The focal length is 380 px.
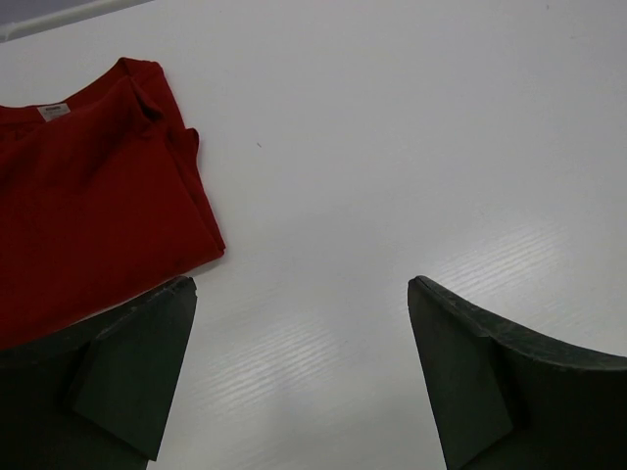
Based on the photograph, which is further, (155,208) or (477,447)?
(155,208)

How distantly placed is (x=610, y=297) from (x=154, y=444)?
0.346m

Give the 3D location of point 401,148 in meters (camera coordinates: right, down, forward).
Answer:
(0.081, -0.088, 0.364)

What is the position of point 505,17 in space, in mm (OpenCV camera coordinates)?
(213, -252, 427)

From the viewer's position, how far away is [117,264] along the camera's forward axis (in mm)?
291

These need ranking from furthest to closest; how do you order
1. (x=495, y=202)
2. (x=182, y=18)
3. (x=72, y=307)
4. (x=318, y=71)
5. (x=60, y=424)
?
1. (x=182, y=18)
2. (x=318, y=71)
3. (x=495, y=202)
4. (x=72, y=307)
5. (x=60, y=424)

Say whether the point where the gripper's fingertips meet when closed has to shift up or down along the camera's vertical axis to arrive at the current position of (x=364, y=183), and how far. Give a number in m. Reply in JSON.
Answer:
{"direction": "up", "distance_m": 0.068}

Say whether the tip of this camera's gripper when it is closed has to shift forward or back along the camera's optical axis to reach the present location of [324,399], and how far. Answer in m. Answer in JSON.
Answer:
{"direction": "forward", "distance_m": 0.134}

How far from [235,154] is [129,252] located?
0.440 feet

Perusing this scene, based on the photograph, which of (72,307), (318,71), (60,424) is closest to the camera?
(60,424)

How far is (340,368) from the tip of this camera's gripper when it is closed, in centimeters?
16.5

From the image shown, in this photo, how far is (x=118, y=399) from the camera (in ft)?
0.304

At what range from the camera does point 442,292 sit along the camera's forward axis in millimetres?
120

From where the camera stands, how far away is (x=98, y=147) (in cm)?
33.1

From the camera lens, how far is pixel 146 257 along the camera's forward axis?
0.958 ft

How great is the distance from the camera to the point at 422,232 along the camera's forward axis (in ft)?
1.088

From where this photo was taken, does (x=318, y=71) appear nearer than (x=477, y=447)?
No

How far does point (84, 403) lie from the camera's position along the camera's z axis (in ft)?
0.261

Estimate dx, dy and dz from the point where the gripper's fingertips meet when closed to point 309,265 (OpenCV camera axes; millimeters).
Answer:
(0, 5, 173)

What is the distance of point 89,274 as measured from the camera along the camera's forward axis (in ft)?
0.951

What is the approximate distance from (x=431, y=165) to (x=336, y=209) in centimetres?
10.0

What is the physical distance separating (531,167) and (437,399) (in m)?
0.309

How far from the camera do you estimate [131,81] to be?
12.60 inches

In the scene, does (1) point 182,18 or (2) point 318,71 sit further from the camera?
(1) point 182,18

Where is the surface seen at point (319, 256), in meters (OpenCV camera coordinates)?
(0.003, 0.013, 0.326)

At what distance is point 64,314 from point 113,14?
36.1 centimetres

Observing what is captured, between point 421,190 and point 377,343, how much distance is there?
0.468 ft
